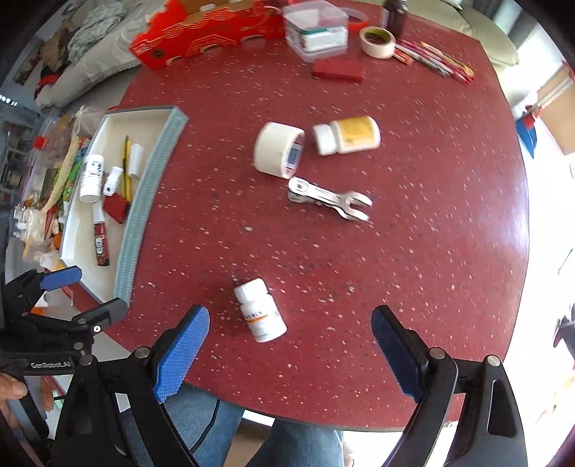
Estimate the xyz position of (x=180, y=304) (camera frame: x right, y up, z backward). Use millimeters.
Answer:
(-133, -72, -240)

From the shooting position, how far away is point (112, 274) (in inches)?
10.00

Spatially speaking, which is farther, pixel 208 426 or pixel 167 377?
pixel 208 426

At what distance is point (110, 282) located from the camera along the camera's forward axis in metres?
0.254

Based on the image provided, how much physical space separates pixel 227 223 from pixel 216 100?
0.601 feet

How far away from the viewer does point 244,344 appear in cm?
22.8

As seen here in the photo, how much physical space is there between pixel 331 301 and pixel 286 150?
0.152m

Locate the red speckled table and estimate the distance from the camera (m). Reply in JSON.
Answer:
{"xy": [413, 252], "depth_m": 0.208}

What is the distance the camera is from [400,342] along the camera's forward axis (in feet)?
0.258

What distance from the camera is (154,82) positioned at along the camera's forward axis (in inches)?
10.80

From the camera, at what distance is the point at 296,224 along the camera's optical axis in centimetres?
22.7

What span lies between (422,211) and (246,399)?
0.988ft

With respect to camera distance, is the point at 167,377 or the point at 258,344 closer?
the point at 167,377

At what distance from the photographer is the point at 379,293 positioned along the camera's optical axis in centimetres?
21.2

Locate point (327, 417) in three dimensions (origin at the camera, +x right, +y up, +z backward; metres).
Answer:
(0.046, -0.212, -0.209)

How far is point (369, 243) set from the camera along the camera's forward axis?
0.216 meters

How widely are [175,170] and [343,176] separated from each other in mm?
209
